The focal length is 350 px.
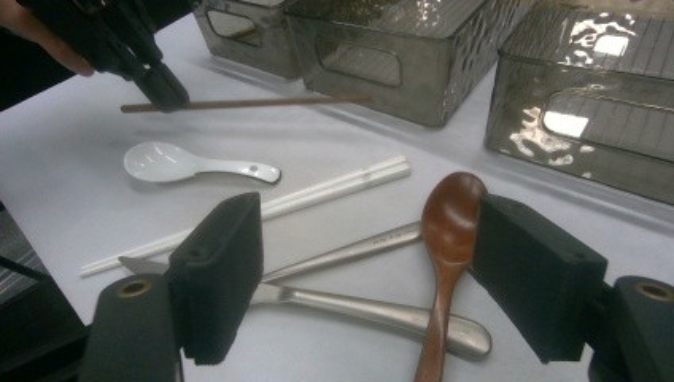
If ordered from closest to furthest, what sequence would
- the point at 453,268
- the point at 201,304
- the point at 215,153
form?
the point at 201,304 < the point at 453,268 < the point at 215,153

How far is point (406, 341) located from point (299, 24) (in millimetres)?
254

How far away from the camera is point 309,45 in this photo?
30.1 cm

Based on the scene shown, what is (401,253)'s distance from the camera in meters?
0.21

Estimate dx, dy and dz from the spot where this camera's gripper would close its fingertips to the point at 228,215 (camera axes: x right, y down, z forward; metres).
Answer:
(-0.035, -0.001, -0.029)

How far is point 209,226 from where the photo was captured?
0.08 meters

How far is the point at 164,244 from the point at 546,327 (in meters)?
0.24

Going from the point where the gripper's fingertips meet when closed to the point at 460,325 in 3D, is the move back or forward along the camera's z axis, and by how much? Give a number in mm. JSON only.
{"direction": "forward", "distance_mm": 61}

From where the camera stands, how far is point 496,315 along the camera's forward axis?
7.14 inches

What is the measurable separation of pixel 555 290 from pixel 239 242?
2.67 inches

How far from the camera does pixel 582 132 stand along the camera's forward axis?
0.25 metres

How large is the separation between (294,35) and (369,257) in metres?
0.21

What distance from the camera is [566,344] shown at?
7.1cm

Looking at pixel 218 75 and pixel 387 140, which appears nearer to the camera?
pixel 387 140

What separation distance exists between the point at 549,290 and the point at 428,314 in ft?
0.40

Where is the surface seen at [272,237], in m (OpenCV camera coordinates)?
(-0.044, 0.032, 0.238)

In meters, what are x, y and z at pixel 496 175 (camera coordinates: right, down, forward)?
(0.112, -0.011, 0.241)

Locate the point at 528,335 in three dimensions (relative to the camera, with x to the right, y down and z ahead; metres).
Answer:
(0.043, 0.033, 0.078)

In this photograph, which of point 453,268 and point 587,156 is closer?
point 453,268

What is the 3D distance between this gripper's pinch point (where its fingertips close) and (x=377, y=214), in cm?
12.6

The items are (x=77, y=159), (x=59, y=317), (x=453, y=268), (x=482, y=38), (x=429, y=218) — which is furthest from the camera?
(x=77, y=159)

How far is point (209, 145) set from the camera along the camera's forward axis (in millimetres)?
316

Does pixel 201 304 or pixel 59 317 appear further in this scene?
pixel 59 317

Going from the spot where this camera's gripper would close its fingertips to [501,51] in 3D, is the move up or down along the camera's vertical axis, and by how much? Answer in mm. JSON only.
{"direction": "up", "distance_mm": 89}

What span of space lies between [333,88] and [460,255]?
19.8cm

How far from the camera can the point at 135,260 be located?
8.98 inches

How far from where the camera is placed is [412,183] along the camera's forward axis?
24.9 centimetres
